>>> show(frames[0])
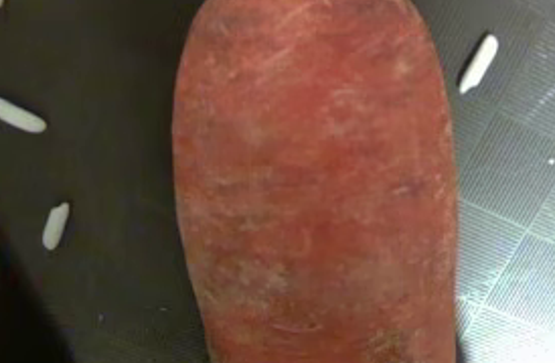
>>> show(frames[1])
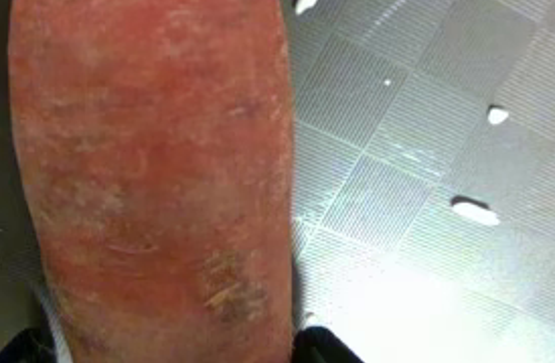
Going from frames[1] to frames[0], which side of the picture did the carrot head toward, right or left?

right

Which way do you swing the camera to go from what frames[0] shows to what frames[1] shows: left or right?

right

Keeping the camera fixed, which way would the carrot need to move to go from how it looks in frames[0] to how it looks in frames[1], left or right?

left

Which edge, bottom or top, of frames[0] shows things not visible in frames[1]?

top

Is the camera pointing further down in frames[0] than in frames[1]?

no

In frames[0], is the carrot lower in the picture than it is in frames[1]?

yes

